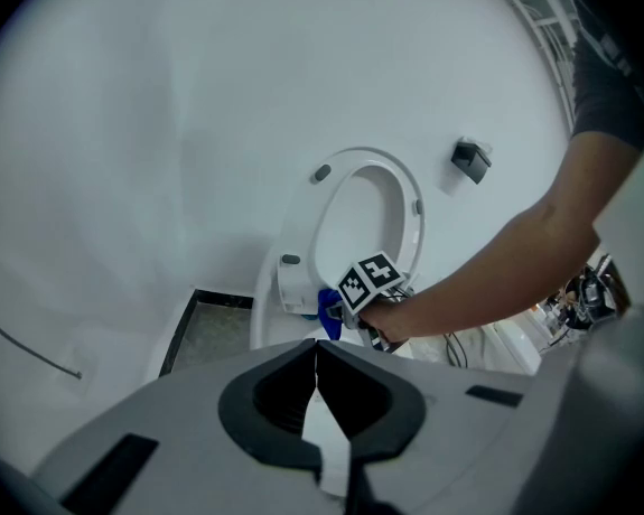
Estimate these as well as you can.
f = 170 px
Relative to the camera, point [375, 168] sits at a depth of 336 millimetres.
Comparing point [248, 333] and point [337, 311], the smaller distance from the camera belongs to point [337, 311].
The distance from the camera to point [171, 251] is 505 millimetres.
